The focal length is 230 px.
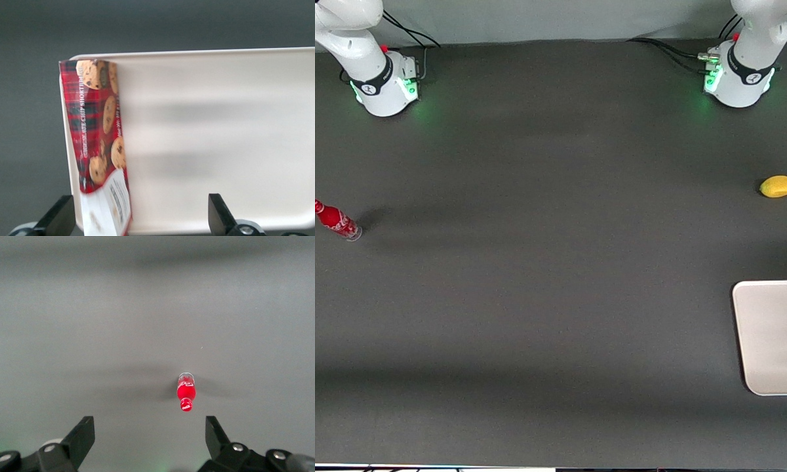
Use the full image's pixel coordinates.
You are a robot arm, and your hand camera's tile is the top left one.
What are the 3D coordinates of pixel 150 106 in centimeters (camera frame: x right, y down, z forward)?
(-1.0, -1.6, 32.7)

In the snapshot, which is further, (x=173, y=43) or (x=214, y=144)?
(x=214, y=144)

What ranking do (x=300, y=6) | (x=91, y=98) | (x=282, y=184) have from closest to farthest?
(x=91, y=98) < (x=300, y=6) < (x=282, y=184)

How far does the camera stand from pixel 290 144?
0.336 metres

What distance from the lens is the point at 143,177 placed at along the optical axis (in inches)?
13.56

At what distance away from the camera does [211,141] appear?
1.099 feet

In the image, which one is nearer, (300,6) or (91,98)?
(91,98)

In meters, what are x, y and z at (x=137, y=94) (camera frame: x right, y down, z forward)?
(-0.029, -0.033, 0.324)

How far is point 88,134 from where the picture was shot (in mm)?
240

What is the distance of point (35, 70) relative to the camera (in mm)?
322

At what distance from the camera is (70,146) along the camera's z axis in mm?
336

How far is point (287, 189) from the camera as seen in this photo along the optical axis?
34.7 centimetres

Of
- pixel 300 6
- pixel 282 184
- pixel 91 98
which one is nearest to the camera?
pixel 91 98

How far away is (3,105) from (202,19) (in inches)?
12.04

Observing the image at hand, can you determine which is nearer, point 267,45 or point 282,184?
point 267,45

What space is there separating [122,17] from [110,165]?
0.198 metres

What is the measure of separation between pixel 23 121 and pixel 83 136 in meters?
0.153

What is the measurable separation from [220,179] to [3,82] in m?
0.345

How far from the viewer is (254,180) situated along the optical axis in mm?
345

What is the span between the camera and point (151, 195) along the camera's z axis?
0.349 m

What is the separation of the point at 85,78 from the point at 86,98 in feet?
0.065

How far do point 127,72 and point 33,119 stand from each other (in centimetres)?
15.4

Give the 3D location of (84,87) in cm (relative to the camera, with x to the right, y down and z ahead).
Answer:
(-7.4, -3.1, 23.4)
